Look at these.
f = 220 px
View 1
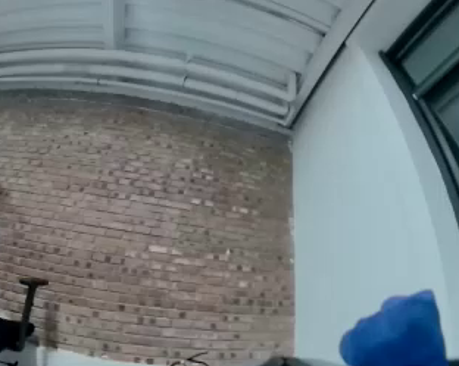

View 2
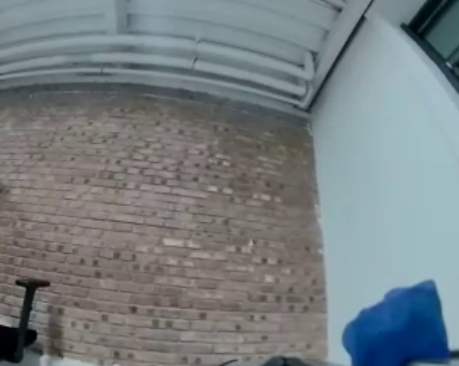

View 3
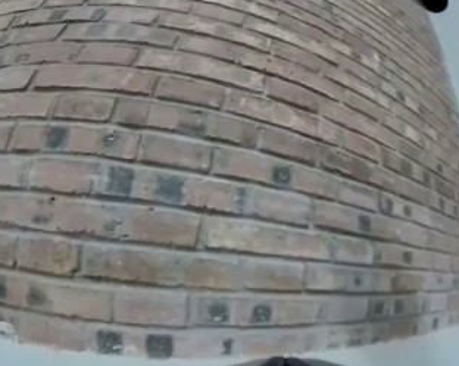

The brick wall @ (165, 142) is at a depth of 36 cm.
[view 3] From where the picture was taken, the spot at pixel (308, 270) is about 34 cm away.
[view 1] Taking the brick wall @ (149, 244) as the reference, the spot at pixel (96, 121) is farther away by 49 cm.
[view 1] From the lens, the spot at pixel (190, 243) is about 146 cm away.
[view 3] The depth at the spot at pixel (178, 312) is 29 cm.
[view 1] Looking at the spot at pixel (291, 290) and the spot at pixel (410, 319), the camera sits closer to the spot at pixel (410, 319).
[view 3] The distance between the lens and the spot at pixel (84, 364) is 23 cm.
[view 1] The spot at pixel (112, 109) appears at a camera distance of 200 cm.
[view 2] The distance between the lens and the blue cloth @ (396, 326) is 10 cm.
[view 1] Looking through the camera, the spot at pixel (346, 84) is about 158 cm away.
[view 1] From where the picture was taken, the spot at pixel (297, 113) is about 233 cm away.
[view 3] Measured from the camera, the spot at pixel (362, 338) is 32 cm away.
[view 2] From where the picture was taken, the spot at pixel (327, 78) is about 197 cm away.
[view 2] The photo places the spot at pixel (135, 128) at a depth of 170 cm.
